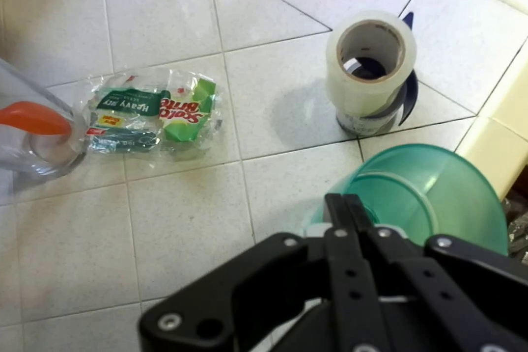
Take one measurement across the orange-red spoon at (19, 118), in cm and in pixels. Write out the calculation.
Actual span ≈ 2.2 cm
Opposite edges: (18, 128), (22, 101)
Span in the image = √((22 - 18)² + (128 - 101)²) = 27 px
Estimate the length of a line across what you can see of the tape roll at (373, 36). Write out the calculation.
Actual span ≈ 5.5 cm
Opposite edges: (327, 64), (414, 64)
Span in the image = 414 - 327 = 87 px
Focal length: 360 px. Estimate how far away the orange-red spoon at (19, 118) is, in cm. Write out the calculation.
Distance from the camera = focal length · actual span / span in the image = 360 · 2.2 / 27 = 29.3 cm
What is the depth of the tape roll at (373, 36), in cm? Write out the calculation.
Distance from the camera = focal length · actual span / span in the image = 360 · 5.5 / 87 = 22.8 cm
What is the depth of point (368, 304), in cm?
8.5
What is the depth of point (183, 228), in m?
0.33
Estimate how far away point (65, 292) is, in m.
0.32
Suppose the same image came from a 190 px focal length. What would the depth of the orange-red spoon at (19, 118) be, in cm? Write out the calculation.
Distance from the camera = focal length · actual span / span in the image = 190 · 2.2 / 27 = 15.5 cm
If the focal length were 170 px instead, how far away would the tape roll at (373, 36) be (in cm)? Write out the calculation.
Distance from the camera = focal length · actual span / span in the image = 170 · 5.5 / 87 = 10.7 cm
